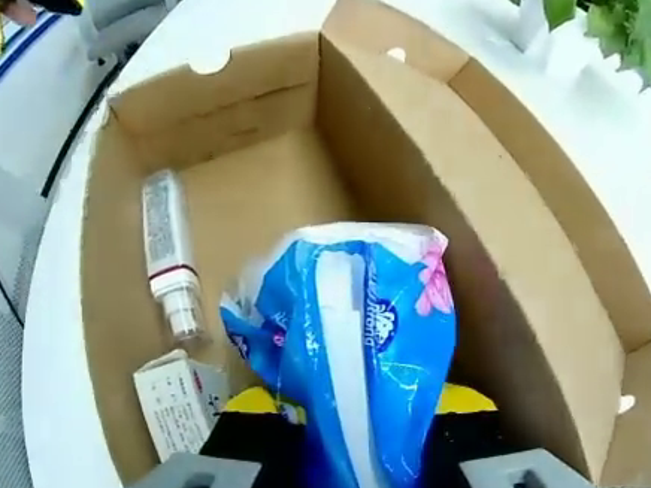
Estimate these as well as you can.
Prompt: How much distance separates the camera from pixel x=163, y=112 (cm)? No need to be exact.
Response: 18cm.

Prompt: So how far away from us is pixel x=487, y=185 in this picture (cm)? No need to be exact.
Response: 14cm.

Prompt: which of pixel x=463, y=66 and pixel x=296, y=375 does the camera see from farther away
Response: Pixel x=463, y=66.

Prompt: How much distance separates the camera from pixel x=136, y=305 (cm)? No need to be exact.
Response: 14cm.

